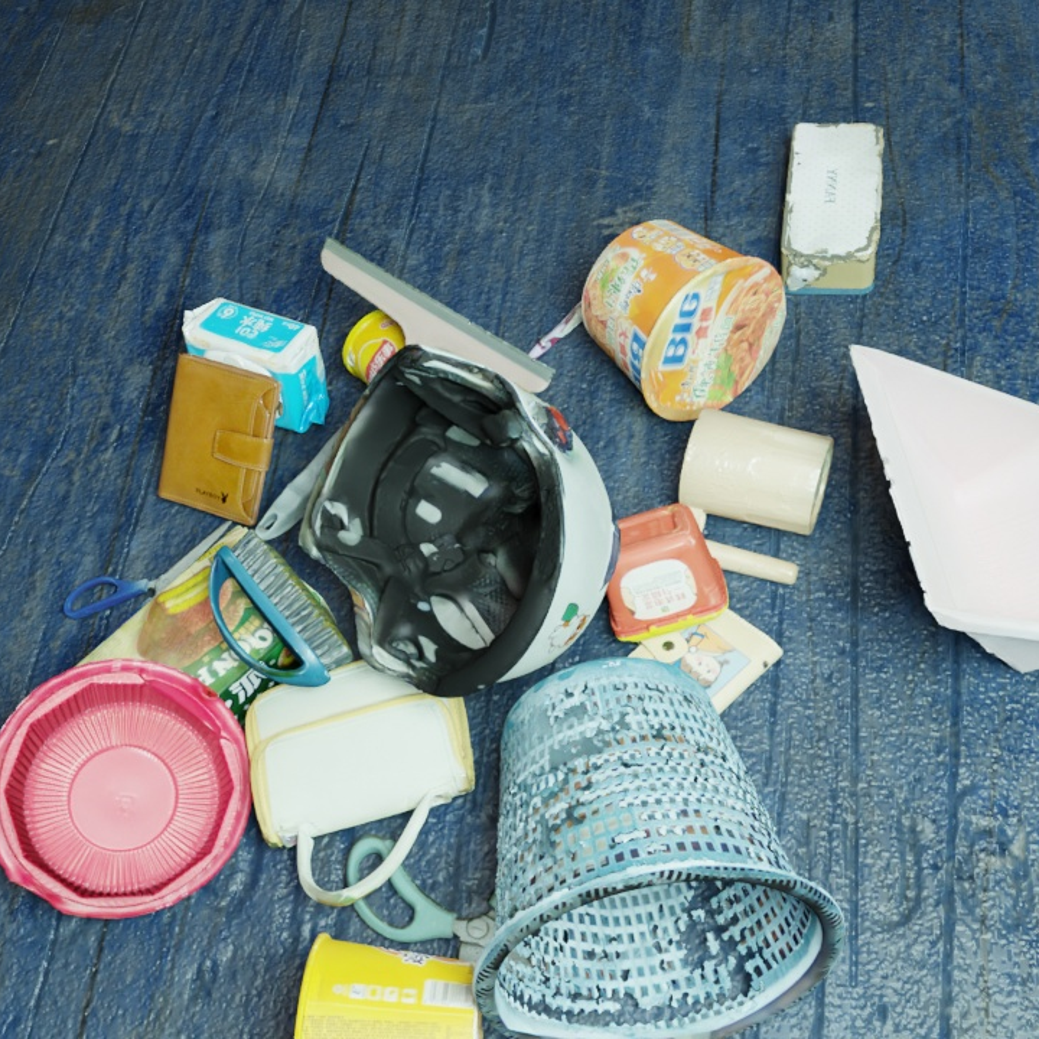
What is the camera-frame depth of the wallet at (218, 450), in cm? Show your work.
Edges: (233, 365), (210, 514)
Real size parallel to the image plane ≈ 13.1 cm
Size in pixels = √((233 - 210)² + (514 - 365)²) = 151 px
Focal length ≈ 1320 px
Depth = focal length · real size / size in pixels = 1320 · 13.1 / 151 = 114.5 cm
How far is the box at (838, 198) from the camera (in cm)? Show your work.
Edges: (837, 123), (826, 294)
Real size parallel to the image plane ≈ 15.5 cm
Size in pixels = √((837 - 826)² + (294 - 123)²) = 171 px
Depth = focal length · real size / size in pixels = 1320 · 15.5 / 171 = 119.6 cm
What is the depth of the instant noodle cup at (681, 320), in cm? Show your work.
Edges: (621, 233), (747, 386)
Real size parallel to the image plane ≈ 16.8 cm
Size in pixels = √((747 - 621)² + (386 - 233)²) = 198 px
Depth = focal length · real size / size in pixels = 1320 · 16.8 / 198 = 112.0 cm
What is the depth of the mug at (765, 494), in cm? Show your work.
Edges: (767, 422), (731, 572)
Real size parallel to the image plane ≈ 12.2 cm
Size in pixels = √((767 - 731)² + (572 - 422)²) = 154 px
Depth = focal length · real size / size in pixels = 1320 · 12.2 / 154 = 104.6 cm
